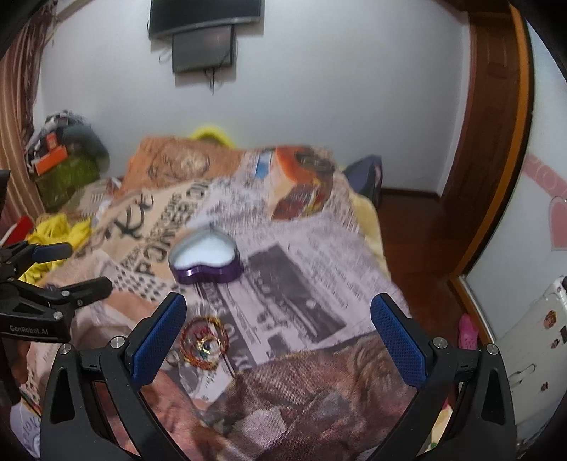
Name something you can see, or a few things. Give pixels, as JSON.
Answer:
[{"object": "dark screen", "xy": [204, 35]}]

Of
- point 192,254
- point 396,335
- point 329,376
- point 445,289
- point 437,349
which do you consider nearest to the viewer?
point 437,349

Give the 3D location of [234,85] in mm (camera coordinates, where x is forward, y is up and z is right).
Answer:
(1151, 950, -273)

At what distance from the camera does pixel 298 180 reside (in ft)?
2.122

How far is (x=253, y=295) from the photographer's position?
0.875 ft

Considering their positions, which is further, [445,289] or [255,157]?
[445,289]

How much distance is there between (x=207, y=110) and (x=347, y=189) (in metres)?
1.153

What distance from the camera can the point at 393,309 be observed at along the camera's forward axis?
0.305 feet

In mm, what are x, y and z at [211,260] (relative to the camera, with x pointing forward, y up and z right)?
(292, -35, -89)

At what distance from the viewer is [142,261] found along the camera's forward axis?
0.305 meters

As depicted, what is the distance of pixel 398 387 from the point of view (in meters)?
0.162

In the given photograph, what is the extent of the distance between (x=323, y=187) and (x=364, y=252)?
297mm

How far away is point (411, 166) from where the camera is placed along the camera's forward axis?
156.7 centimetres

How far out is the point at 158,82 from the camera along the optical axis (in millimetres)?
1046

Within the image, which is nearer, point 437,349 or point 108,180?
point 437,349

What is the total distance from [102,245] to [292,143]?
4.492 feet

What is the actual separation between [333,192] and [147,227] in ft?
1.438

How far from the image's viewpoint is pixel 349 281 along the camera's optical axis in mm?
291
